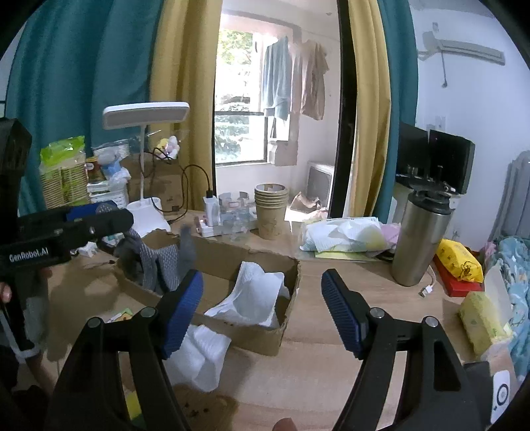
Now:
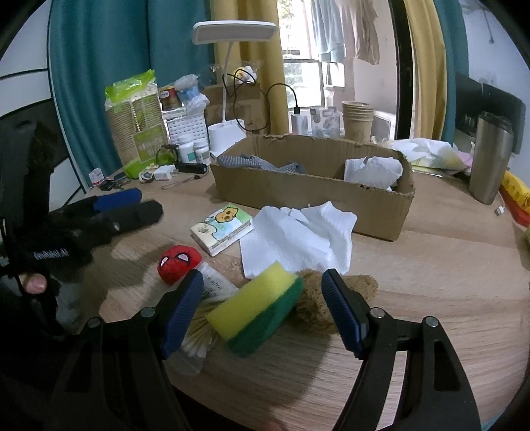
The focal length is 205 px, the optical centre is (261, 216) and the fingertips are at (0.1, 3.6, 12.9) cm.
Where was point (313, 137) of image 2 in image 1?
[209, 239]
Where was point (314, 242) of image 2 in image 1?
[187, 361]
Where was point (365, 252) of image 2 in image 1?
[241, 367]
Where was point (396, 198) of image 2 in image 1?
[263, 333]
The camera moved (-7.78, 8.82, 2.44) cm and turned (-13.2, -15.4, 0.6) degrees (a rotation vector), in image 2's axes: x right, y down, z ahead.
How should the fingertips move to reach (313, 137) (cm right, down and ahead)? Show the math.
Same point in image 1: (209, 239)
Lens distortion: too large to triangulate
Estimated depth ≈ 30.3 cm
Right of the camera ≈ 8.2 cm
Down from the camera ≈ -12.7 cm
From the fingertips = (right, down, depth) − fingertips = (8.2, -12.7, 30.3) − (0.1, 3.6, 12.9) = (8.1, -16.3, 17.4) cm
Would the fingertips close on that exact spot? no
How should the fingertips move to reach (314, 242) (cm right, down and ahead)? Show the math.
Same point in image 1: (187, 361)
Lens distortion: too large to triangulate
Estimated depth ≈ 19.4 cm
Right of the camera ≈ 5.2 cm
Down from the camera ≈ 2.5 cm
From the fingertips = (right, down, depth) − fingertips = (5.2, 2.5, 19.4) − (0.1, 3.6, 12.9) = (5.1, -1.1, 6.5) cm
Would the fingertips close on that exact spot? no
